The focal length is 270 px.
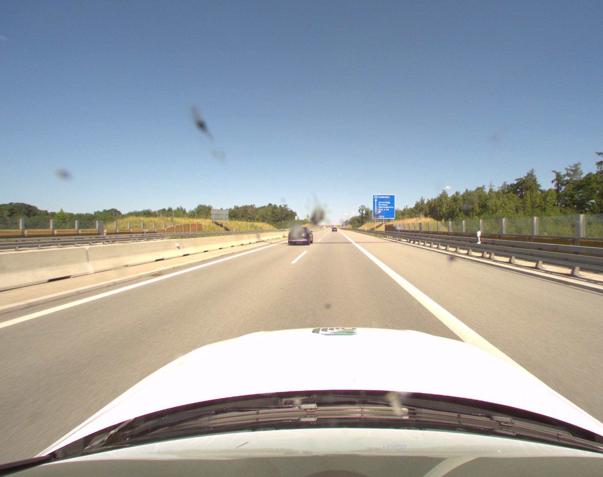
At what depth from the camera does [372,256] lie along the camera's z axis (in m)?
13.4

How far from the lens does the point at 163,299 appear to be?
6420mm

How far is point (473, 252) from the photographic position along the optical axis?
43.4ft

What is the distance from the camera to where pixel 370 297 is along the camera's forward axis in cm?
577

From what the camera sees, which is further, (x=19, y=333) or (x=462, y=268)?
(x=462, y=268)

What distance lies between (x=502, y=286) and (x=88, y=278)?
10877 millimetres

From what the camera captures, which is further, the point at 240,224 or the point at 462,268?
the point at 240,224

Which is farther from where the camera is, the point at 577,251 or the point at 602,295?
the point at 577,251

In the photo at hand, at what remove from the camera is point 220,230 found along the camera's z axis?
60.3 metres

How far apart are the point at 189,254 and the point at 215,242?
3.41m

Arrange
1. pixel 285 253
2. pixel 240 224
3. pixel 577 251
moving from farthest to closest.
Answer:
pixel 240 224
pixel 285 253
pixel 577 251

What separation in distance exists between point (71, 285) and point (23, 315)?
2105 mm

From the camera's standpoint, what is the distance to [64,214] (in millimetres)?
36167

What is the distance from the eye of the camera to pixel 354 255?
1404 centimetres

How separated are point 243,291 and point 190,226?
39.9m

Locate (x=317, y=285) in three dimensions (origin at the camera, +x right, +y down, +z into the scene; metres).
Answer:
(0.46, 1.19, 7.14)

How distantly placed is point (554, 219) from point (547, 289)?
72.4m

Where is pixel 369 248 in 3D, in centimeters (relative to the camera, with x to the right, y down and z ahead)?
(474, 66, 1844)

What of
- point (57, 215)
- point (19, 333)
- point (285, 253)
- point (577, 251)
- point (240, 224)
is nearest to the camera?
point (19, 333)

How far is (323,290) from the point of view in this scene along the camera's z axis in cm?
649

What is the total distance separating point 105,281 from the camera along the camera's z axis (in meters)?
8.14

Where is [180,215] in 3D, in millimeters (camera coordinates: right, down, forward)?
(-25604, -4949, 61582)

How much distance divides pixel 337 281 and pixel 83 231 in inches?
1075
